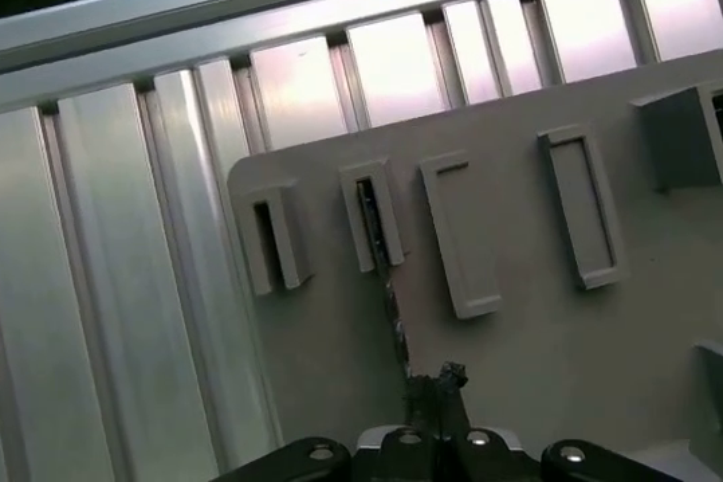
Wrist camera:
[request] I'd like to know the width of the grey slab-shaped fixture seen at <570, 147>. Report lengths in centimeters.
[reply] 2.0 cm
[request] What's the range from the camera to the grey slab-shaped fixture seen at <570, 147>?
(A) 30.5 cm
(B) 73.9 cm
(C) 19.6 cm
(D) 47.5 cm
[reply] C
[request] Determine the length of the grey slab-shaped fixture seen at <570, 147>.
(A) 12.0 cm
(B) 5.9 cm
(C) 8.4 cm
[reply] B
